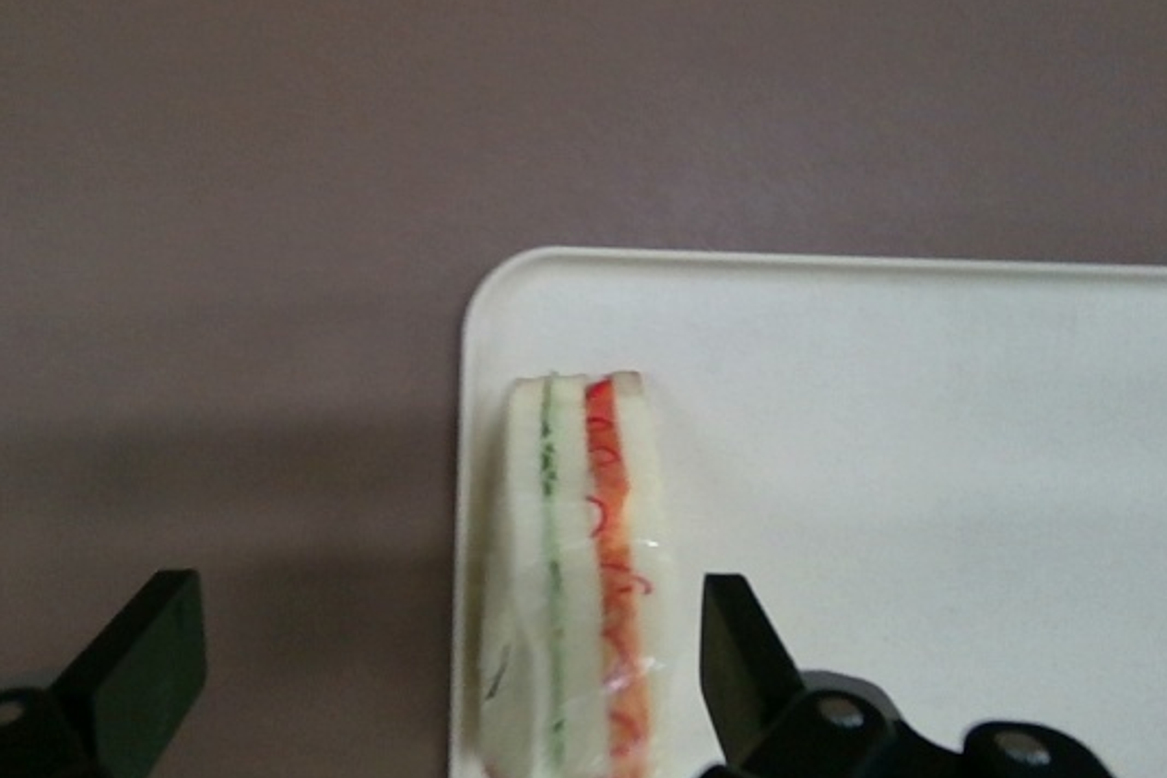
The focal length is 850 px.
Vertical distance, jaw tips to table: 15 cm
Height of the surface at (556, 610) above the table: 6 cm
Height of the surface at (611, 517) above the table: 4 cm
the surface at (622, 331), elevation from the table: 0 cm
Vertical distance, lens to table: 32 cm
